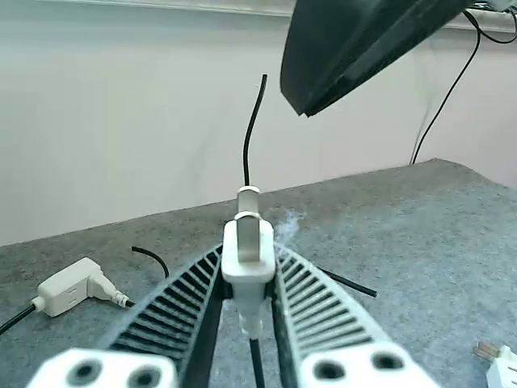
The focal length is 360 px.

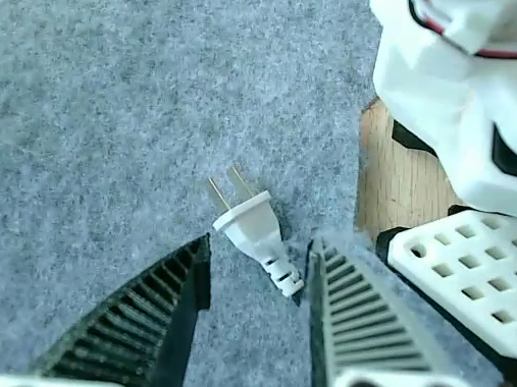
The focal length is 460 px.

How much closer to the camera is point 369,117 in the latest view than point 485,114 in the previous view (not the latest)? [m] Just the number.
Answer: 0.550
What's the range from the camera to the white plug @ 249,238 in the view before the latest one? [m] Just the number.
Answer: 0.109
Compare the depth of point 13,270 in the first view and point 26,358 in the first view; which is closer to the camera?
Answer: point 26,358 in the first view
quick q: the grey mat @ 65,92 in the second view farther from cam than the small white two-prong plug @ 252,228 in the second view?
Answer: yep
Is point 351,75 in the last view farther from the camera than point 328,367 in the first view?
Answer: yep
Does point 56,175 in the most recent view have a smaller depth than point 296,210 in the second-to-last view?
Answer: yep
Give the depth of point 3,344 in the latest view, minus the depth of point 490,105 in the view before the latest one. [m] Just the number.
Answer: -0.557
